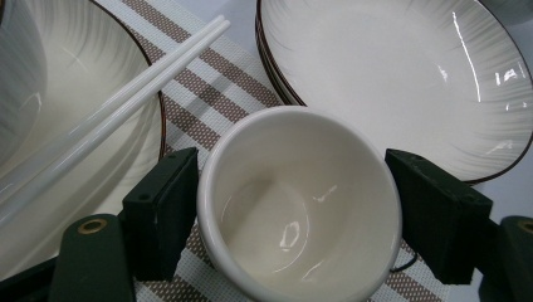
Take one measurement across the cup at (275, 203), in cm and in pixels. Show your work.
Actual size ≈ 6.0 cm
Edge pixels: (197, 203), (400, 203)
Size in the image = 400 − 197 = 203 px
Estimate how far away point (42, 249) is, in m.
0.111
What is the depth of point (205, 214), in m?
0.072
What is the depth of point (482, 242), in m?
0.066
